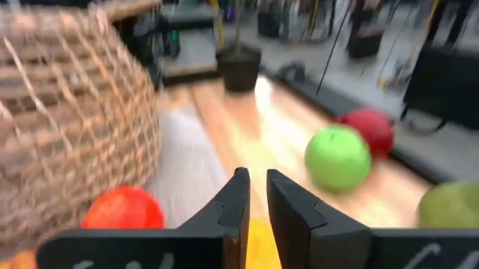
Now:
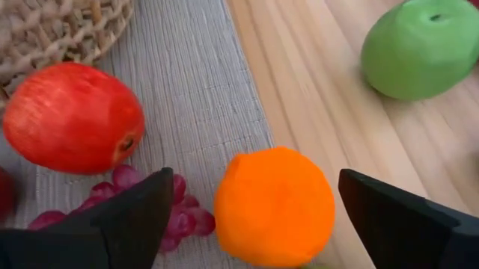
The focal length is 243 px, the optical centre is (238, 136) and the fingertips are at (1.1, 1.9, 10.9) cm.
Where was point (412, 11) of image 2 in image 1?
[320, 138]
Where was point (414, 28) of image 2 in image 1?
[324, 145]
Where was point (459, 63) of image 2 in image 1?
[356, 159]
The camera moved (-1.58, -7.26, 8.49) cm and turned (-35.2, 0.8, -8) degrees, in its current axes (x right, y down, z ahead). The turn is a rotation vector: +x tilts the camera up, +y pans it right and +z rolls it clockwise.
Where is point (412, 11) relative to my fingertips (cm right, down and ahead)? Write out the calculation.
In image 1: (320, 138)
Lens distortion: small
Corrected for the turn = (320, 138) rotated by (35.2, -0.8, 8) degrees = (343, -16)
Parallax in x = 343 - 412 = -69 px
Pixels from centre = 343 - 238 = 105 px
Depth = (focal length × move right - pixels from centre × move ahead) / parallax = (243 × (-1.58) - 105 × 8.49) / (-69) = (-383.94 - 891.45) / (-69) = -1275.39 / (-69) = 18.5 cm
Right of the camera ≈ 13.4 cm
Down from the camera ≈ -9.6 cm
Offset = (right, down, depth) - fingertips = (13.4, -9.6, 18.5) - (1.1, 1.9, 10.9) = (12.3, -11.5, 7.6) cm
Between the fingers? no
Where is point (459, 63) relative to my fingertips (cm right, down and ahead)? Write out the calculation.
In image 1: (356, 159)
Lens distortion: small
Corrected for the turn = (356, 159) rotated by (35.2, -0.8, 8) degrees = (372, 18)
Parallax in x = 372 - 459 = -87 px
Pixels from centre = 372 - 238 = 134 px
Depth = (focal length × move right - pixels from centre × move ahead) / parallax = (243 × (-1.58) - 134 × 8.49) / (-87) = (-383.94 - 1137.66) / (-87) = -1521.6 / (-87) = 17.5 cm
Right of the camera ≈ 16.2 cm
Down from the camera ≈ -5.3 cm
Offset = (right, down, depth) - fingertips = (16.2, -5.3, 17.5) - (1.1, 1.9, 10.9) = (15.1, -7.2, 6.6) cm
Between the fingers? no
